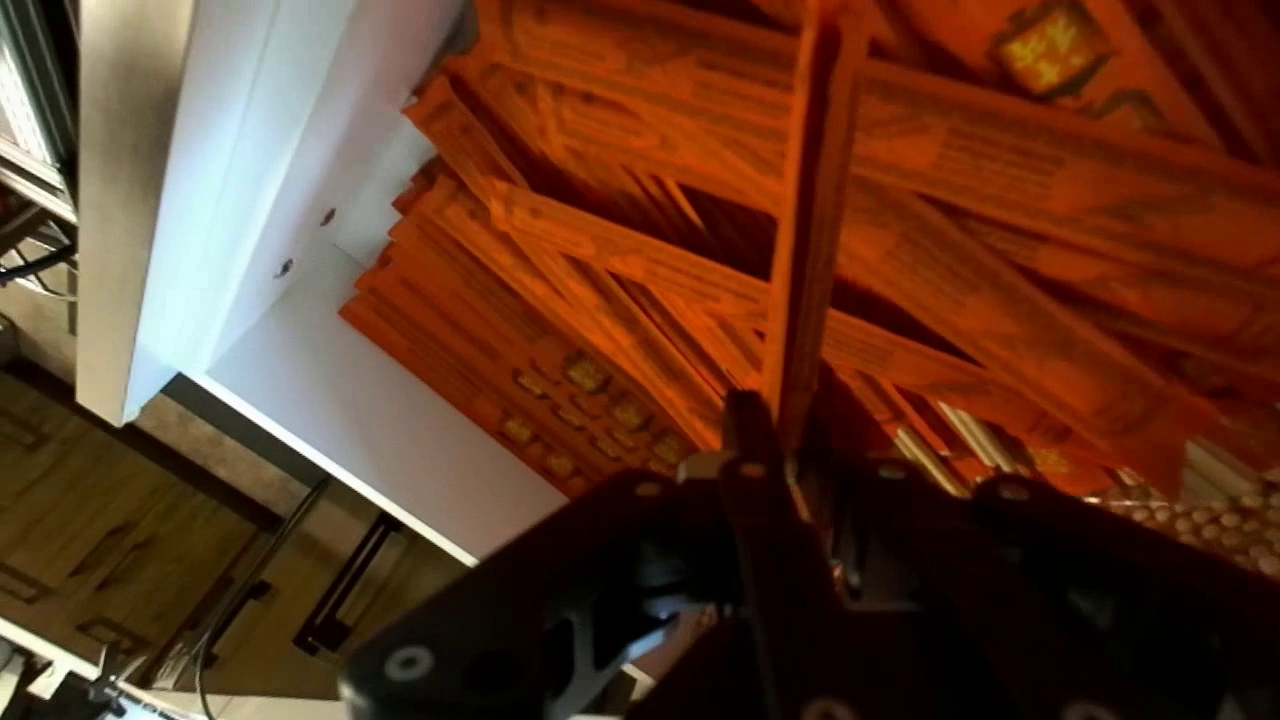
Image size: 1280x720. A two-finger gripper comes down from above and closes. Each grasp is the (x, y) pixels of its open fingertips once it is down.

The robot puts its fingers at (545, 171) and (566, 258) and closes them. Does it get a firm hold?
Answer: Yes

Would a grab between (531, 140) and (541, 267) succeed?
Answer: Yes

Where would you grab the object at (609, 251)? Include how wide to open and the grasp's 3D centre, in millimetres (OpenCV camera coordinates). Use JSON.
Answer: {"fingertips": [[558, 149], [583, 284]], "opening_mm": 60, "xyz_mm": [-24, -46, 241]}

